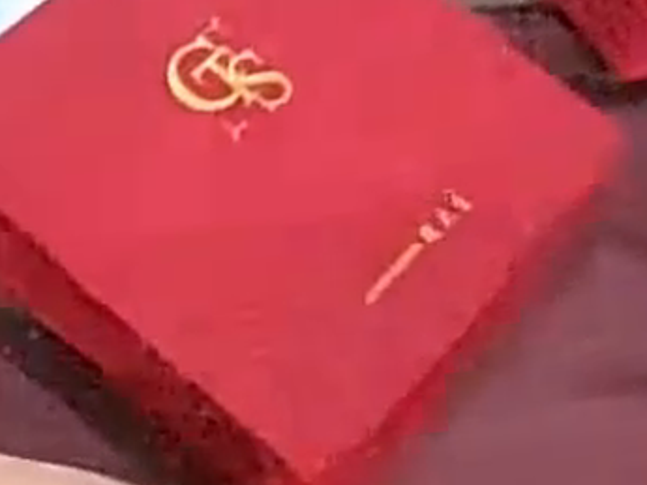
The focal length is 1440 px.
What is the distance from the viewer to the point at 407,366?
1.191 ft

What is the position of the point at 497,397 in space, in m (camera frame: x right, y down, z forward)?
(0.042, 0.038, 0.368)

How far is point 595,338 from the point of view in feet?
1.25

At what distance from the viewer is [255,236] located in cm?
36.6

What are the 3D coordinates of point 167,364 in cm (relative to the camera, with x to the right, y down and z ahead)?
(-3.9, 3.1, 36.2)

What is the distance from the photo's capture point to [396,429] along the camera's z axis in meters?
0.36

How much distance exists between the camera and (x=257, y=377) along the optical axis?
0.36m

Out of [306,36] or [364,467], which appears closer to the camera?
[364,467]

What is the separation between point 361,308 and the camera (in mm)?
363

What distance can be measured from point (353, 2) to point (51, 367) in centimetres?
13.2

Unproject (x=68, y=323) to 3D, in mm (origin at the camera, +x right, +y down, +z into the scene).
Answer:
(-64, 21, 362)

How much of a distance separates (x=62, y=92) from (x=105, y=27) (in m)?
0.02

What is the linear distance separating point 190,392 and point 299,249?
0.04m

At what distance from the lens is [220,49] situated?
38.1 centimetres

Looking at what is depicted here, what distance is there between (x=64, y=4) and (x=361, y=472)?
0.467ft

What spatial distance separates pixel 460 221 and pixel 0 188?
118 millimetres

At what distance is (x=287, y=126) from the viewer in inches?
14.99

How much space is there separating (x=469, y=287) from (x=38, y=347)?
11.0cm

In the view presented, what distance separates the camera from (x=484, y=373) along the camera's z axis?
37.0cm

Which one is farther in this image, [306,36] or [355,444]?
[306,36]
